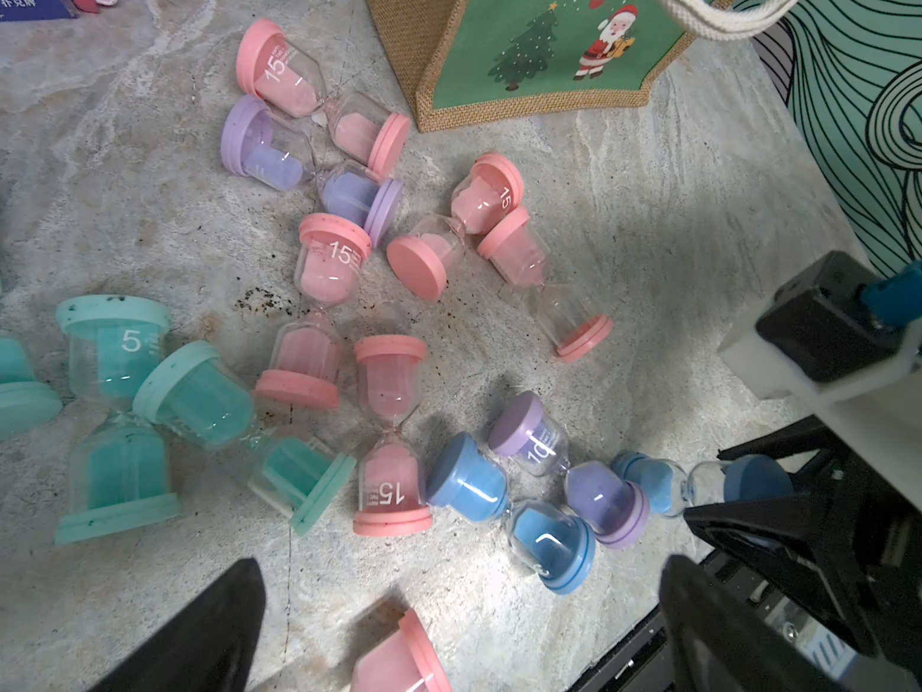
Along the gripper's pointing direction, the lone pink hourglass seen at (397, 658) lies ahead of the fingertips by 0.05m.
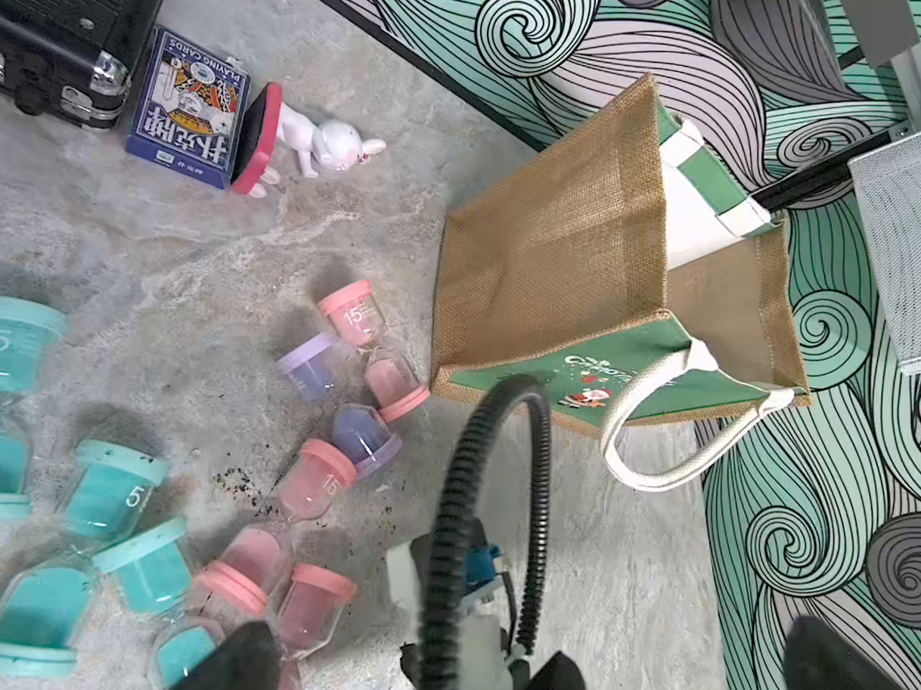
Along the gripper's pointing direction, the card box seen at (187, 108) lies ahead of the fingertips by 0.32m.
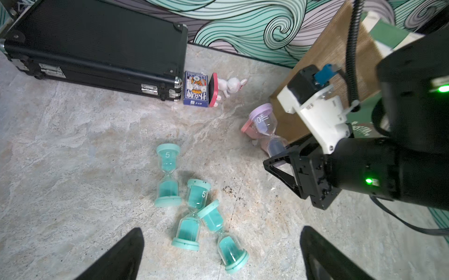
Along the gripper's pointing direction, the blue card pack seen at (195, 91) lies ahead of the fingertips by 0.33m.
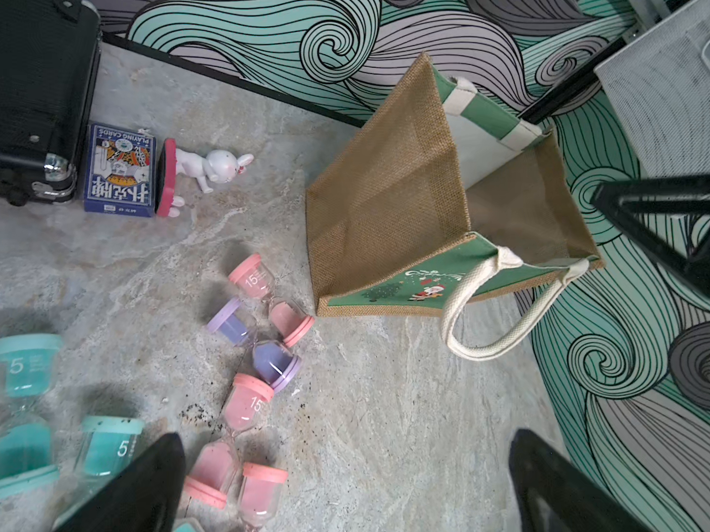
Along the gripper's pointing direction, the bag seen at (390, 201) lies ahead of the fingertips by 0.26m.
